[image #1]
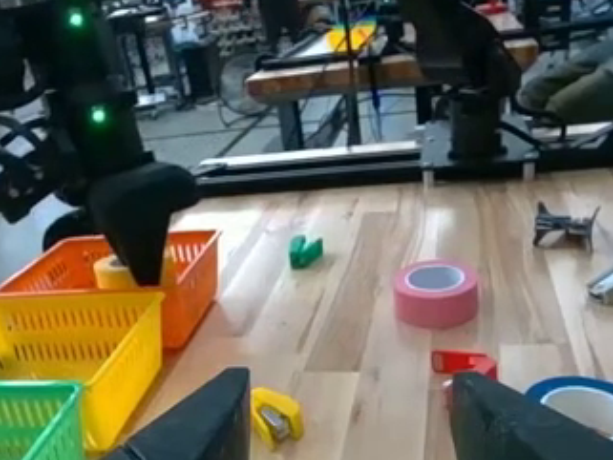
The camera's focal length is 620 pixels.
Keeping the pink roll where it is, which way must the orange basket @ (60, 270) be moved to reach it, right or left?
Right
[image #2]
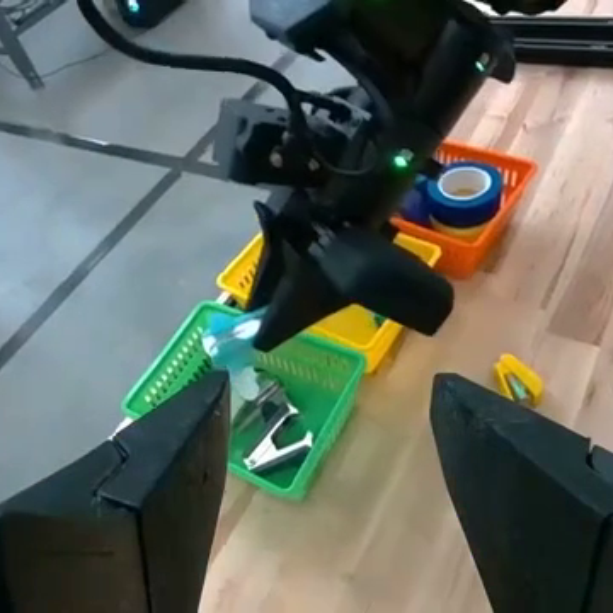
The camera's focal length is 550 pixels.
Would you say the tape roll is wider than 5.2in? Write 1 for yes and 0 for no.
0
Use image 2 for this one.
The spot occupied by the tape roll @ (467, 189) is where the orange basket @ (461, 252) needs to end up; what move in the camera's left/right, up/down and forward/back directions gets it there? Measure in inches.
Right by 0.6in, up by 2.3in and forward by 1.3in
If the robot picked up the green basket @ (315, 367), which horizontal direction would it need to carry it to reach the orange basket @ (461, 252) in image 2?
Right
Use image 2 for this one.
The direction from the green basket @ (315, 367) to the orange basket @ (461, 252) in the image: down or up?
Up
